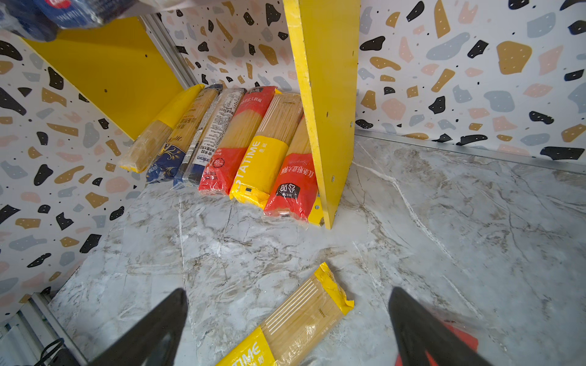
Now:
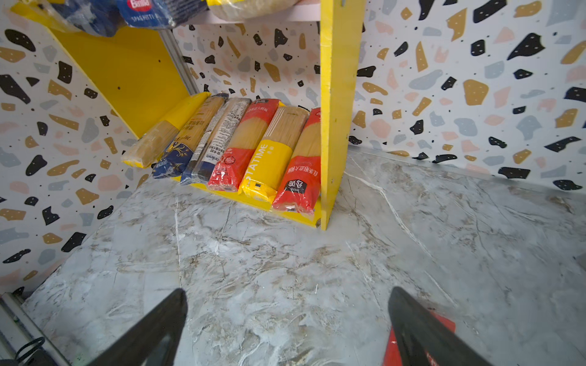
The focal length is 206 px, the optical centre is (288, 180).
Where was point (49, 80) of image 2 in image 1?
[41, 88]
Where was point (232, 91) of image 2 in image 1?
[229, 79]
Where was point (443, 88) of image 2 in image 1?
[470, 55]
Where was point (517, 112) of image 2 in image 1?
[571, 78]
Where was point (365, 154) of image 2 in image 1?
[376, 140]
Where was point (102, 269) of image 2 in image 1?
[114, 271]
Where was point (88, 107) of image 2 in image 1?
[84, 111]
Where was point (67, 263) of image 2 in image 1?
[84, 265]
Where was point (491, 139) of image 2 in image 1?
[532, 114]
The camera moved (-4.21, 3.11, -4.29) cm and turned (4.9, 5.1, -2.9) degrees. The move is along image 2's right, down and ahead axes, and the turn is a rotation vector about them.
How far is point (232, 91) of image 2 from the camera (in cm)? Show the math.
Same point in image 1: (229, 79)
Lens distortion: small, but non-square pixels can throw off triangulation
Depth by eye ~ 75.1 cm
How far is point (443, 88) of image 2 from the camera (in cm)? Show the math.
Same point in image 1: (470, 55)
Lens distortion: small, but non-square pixels can throw off triangulation
Depth by eye ~ 46.8 cm
